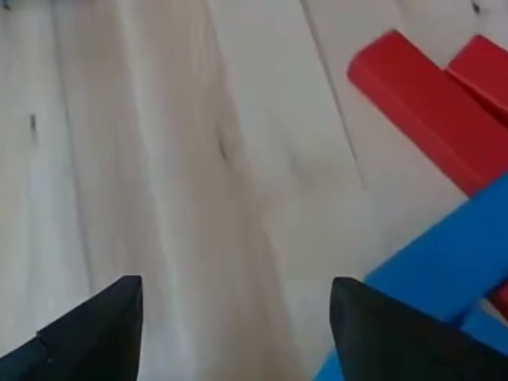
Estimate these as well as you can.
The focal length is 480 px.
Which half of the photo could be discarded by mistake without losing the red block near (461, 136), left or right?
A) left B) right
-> A
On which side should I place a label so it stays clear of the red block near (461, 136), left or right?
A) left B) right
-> A
